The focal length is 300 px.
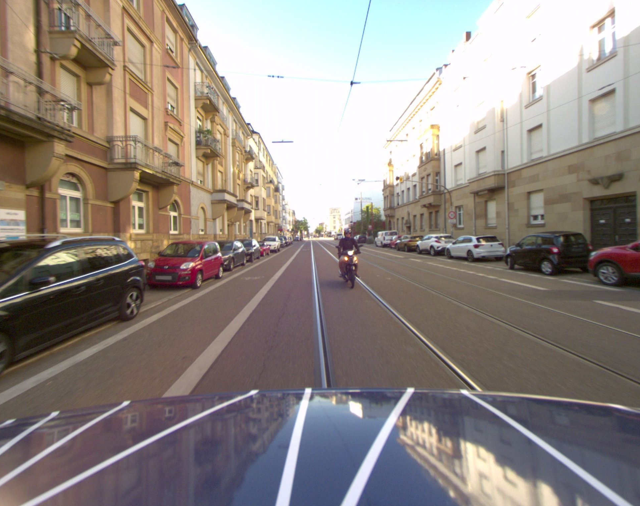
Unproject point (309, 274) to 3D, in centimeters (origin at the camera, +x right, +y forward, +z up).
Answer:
(-49, 1311, -91)

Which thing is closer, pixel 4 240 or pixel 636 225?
pixel 4 240

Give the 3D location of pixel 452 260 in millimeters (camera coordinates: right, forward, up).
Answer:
(8149, 19105, -432)

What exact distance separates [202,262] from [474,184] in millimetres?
19890

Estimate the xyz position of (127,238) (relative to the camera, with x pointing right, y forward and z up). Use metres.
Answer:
(-7.75, 11.81, 0.60)

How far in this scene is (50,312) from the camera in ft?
13.5

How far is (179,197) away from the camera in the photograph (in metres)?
17.1

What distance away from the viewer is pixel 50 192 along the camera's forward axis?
27.9 ft

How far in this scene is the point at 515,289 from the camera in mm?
9144

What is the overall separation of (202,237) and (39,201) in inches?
501

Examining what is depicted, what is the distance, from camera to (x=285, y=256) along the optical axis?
24.2m

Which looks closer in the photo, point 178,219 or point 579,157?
point 579,157

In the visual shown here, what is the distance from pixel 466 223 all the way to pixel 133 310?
956 inches

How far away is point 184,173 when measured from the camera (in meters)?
17.7

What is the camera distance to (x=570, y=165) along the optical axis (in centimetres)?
1464

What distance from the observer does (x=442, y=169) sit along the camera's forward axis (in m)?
28.4

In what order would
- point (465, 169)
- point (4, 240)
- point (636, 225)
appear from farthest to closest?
point (465, 169)
point (636, 225)
point (4, 240)

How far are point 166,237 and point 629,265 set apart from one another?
17780 millimetres

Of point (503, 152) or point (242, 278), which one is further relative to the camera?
point (503, 152)

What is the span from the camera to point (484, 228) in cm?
2207

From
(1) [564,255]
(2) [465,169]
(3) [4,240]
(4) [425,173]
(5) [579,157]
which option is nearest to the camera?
(3) [4,240]

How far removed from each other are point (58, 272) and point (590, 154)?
1925cm

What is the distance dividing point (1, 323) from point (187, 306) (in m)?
4.32
